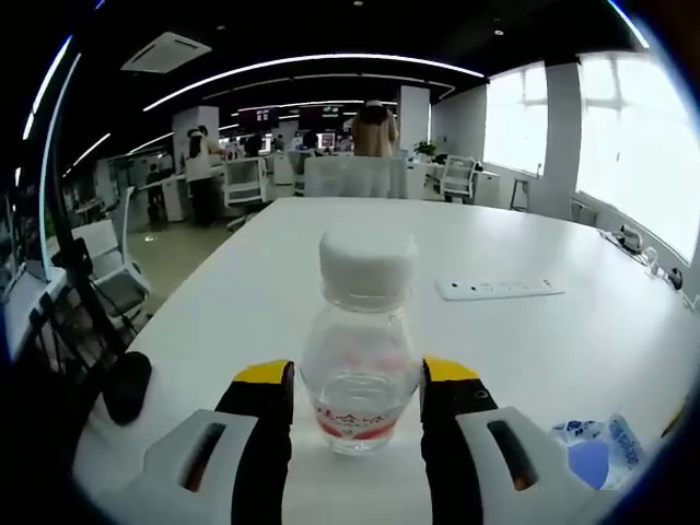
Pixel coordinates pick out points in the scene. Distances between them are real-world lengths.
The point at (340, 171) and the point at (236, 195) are 6ft apart.
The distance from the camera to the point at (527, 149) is 8ft.
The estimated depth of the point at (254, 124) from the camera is 9ft.
